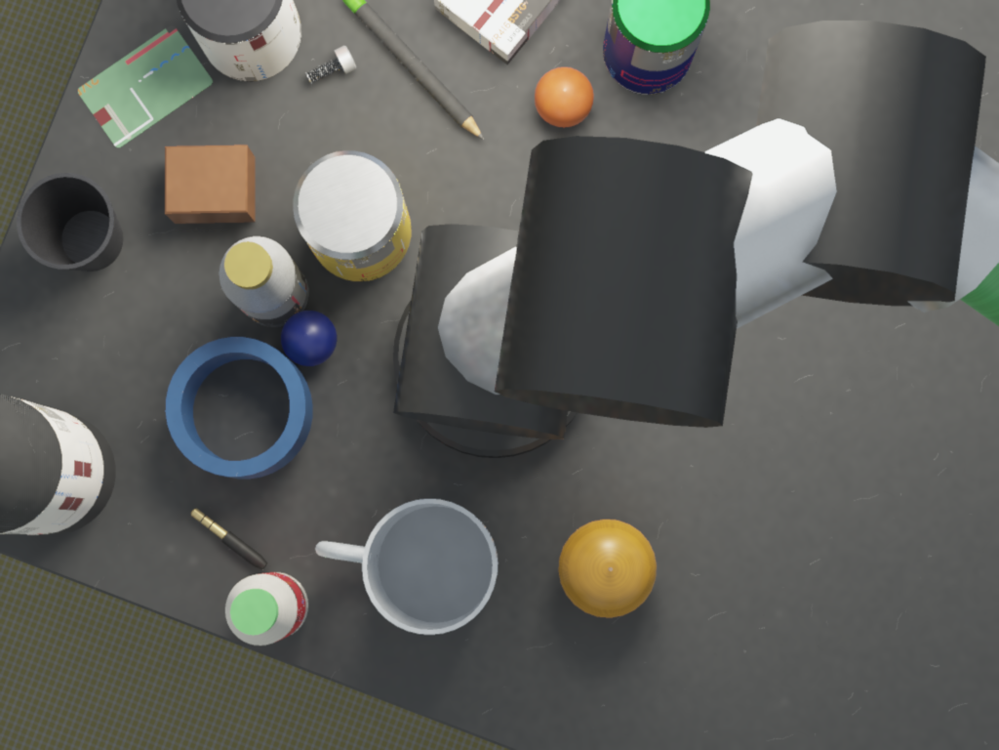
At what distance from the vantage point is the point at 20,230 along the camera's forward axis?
1.229 meters

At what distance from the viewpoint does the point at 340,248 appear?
3.917ft

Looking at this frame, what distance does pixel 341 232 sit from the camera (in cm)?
119.5

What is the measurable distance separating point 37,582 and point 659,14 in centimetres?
103.2

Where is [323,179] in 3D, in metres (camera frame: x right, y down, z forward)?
(-0.118, -0.131, 1.198)

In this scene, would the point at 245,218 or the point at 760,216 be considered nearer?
the point at 760,216

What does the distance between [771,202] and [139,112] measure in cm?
62.9

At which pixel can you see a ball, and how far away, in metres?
(308,338), 1.259 metres

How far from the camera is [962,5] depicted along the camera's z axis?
4.331 feet

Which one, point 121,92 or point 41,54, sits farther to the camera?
point 41,54

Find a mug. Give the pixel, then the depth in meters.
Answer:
(425, 565), 1.280 meters

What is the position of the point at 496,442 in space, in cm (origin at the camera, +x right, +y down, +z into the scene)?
(-0.2, 4.8, 125.7)

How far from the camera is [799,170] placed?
84.1cm

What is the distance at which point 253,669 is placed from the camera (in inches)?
74.44

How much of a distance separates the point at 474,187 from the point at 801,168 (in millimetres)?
496

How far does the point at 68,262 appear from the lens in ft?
4.214

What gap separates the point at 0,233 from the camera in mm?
1935

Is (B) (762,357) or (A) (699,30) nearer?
(A) (699,30)

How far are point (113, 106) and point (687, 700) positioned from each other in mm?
599
